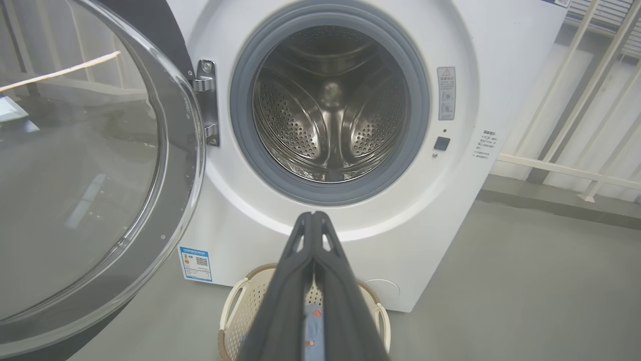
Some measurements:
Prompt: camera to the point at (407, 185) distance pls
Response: 452 millimetres or so.

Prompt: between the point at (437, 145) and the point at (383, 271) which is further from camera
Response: Probably the point at (383, 271).

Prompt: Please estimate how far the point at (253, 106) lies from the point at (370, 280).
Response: Just about 430 millimetres.

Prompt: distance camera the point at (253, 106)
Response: 407 millimetres.

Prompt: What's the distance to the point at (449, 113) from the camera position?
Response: It's about 388 millimetres away.

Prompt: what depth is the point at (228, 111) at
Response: Depth: 397 millimetres.

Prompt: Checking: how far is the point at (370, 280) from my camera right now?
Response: Around 545 millimetres.

